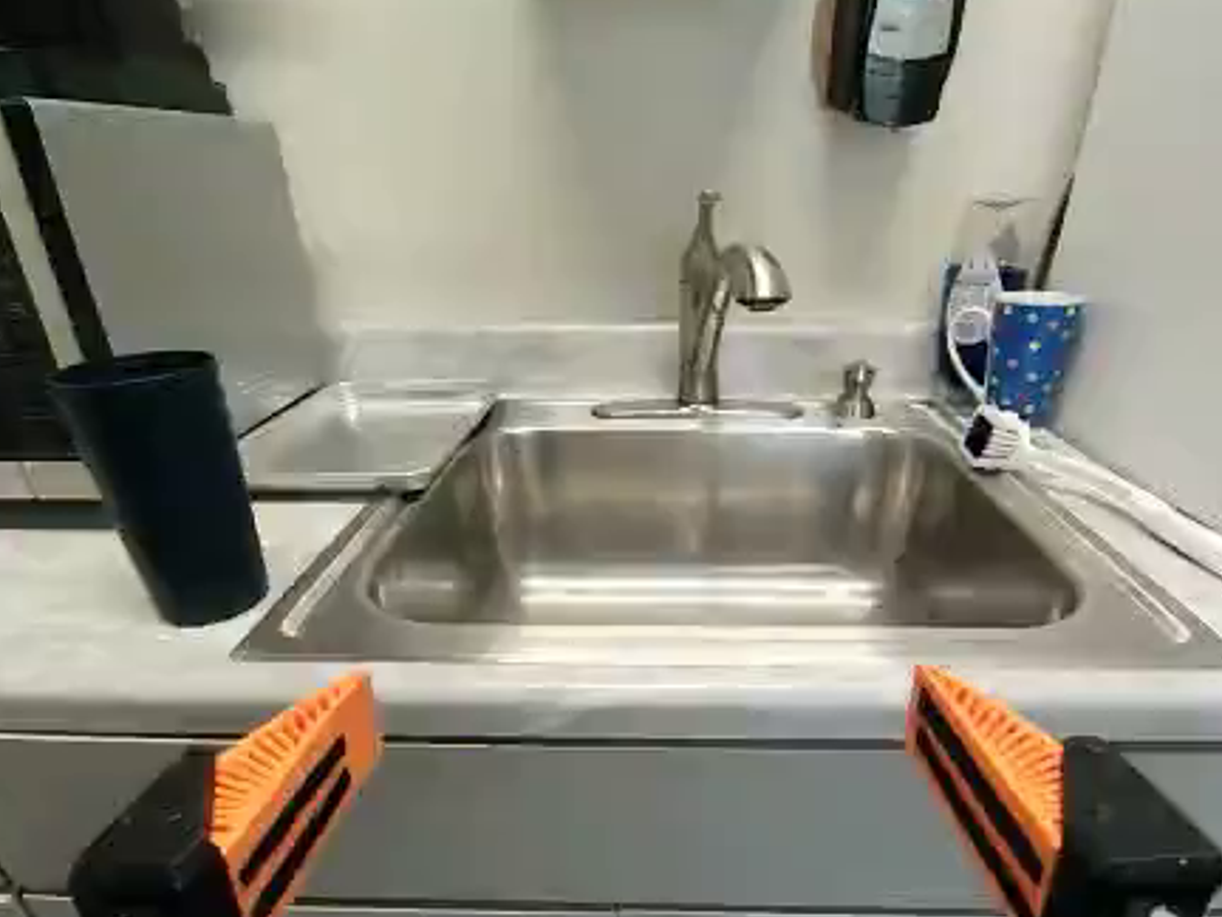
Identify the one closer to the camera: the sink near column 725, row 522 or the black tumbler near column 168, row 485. the black tumbler
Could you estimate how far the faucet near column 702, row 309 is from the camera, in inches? approximately 30.2 in
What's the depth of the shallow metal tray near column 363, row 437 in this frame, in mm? approximately 788 mm
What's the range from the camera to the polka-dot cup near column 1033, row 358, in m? approximately 0.731 m
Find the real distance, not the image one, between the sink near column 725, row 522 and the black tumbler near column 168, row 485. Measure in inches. approximately 23.1 in
